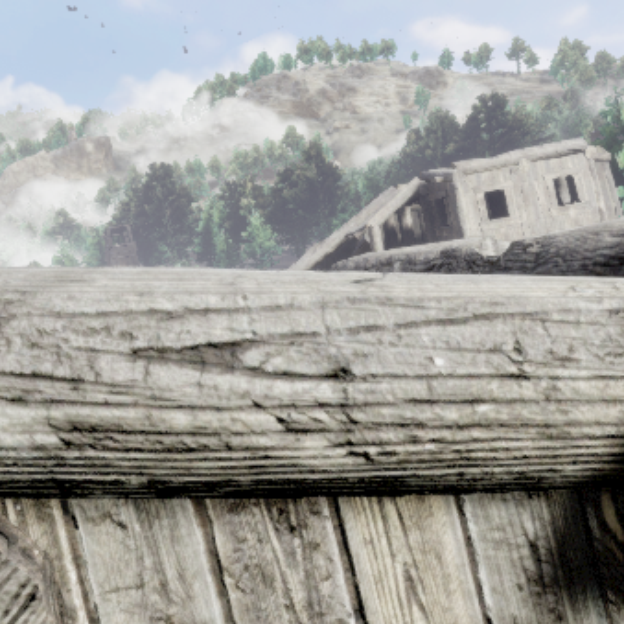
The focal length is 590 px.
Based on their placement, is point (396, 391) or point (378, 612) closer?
point (396, 391)

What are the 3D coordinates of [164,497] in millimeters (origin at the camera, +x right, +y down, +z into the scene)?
(-266, 333, 1030)

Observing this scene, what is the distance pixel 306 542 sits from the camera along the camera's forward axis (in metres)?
1.09

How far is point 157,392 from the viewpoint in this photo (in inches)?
36.7

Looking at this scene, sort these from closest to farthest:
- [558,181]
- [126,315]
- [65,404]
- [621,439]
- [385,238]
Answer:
[65,404] < [126,315] < [621,439] < [558,181] < [385,238]

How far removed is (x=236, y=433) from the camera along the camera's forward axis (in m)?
0.96

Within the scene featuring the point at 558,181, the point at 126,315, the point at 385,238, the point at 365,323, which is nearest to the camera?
the point at 126,315

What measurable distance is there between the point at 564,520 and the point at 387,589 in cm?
36

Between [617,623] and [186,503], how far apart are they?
86cm

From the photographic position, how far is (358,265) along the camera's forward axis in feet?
15.9

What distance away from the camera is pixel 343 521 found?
1107mm

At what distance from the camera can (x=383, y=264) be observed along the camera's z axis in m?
4.23

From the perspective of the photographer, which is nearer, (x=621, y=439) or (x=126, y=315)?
(x=126, y=315)

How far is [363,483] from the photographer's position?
1.07 metres

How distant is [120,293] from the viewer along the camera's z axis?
98cm

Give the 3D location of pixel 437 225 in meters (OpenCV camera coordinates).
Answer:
(4.27, -3.03, 21.46)

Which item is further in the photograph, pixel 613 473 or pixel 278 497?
pixel 613 473

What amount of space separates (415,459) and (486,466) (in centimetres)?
13

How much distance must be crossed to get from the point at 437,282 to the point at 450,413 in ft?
0.90

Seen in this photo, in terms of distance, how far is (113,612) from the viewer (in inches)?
40.2

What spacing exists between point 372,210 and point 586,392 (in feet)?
76.1

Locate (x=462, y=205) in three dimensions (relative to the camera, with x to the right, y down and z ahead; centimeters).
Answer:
(471, -342, 1967)

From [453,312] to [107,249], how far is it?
241 feet
